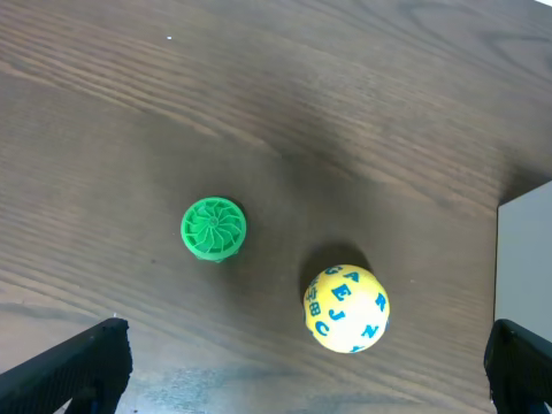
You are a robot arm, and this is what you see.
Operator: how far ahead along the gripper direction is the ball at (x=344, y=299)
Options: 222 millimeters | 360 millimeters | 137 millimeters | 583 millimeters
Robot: 137 millimeters
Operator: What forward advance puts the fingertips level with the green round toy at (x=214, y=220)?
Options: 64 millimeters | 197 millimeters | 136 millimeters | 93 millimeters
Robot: 197 millimeters
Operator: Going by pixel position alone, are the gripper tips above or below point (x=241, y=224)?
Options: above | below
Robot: below
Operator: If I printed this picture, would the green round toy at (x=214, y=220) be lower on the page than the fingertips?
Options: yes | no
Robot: no
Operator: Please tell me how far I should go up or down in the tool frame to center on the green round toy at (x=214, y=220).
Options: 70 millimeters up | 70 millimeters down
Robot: 70 millimeters down
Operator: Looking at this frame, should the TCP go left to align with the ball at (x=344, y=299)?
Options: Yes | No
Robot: No
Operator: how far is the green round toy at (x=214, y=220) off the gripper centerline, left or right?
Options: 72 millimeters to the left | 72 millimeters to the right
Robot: 72 millimeters to the left
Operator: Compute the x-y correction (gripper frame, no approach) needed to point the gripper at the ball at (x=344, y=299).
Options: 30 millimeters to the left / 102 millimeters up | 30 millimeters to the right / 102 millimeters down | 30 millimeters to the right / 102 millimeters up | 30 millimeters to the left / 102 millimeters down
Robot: 30 millimeters to the right / 102 millimeters down
